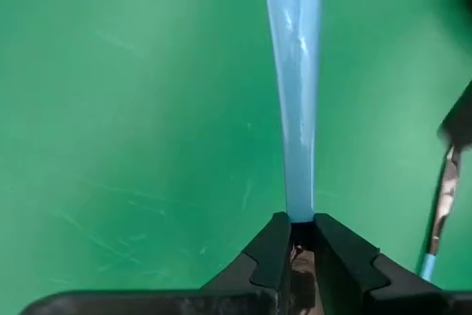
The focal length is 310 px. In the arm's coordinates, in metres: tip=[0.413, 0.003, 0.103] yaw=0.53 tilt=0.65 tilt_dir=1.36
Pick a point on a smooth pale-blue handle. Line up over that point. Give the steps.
Smooth pale-blue handle: at (294, 107)
Where the gripper would land: (218, 222)
Offset right in the picture: about -0.011 m (measured parallel to the ground, though from here the point appears right of the landing spot)
Offset up in the picture: about 0.038 m
Picture right, in the arm's axes = (cos(yaw), sin(yaw)) = (cos(0.53), sin(0.53)) = (0.863, 0.506)
Picture up, in the arm's axes = (-sin(yaw), cos(yaw)) = (-0.506, 0.863)
Move = offset right * picture right + offset up * picture up = -0.011 * (0.863, 0.506) + 0.038 * (-0.506, 0.863) = (-0.029, 0.027) m
Goal = tip + move = (0.413, 0.003) + (-0.029, 0.027) = (0.384, 0.030) m
Distance to move = sqrt((-0.029)^2 + 0.027^2) = 0.040 m
Lined up before the move (within 0.02 m)? 0.040 >= 0.02, so no
